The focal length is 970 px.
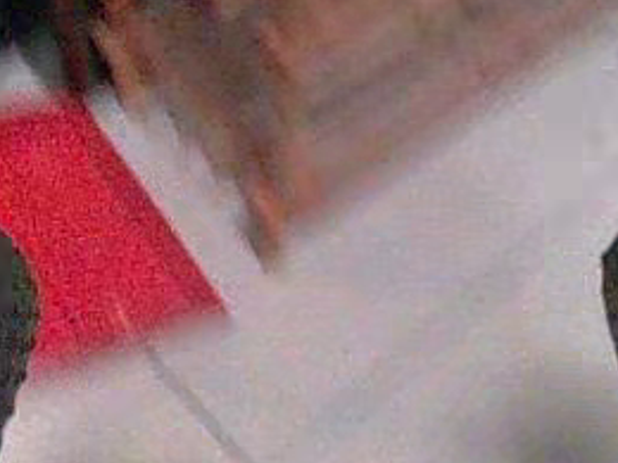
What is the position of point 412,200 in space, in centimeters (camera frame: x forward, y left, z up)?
(80.0, -8.5, 2.6)

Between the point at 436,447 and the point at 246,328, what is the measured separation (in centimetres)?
16.3

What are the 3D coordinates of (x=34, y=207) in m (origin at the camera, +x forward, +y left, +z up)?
(0.754, 0.217, 0.019)

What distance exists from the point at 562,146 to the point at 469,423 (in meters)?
0.270

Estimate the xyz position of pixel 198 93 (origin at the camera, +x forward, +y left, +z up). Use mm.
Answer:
(809, 93, 117)

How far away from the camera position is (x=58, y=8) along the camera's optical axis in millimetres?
746

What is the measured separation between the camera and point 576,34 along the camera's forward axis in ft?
2.965

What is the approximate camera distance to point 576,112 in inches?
33.74

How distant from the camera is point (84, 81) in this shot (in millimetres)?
811

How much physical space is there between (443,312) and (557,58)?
286 mm

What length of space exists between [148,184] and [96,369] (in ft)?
0.540

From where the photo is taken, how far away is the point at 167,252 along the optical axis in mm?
739

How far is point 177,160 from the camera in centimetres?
80.4

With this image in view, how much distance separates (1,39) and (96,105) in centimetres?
9.9

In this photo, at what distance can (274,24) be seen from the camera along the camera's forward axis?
54.6 centimetres

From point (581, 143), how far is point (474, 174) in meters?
0.103

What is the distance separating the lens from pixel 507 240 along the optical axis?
2.591ft

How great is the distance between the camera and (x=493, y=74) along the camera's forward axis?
854 mm
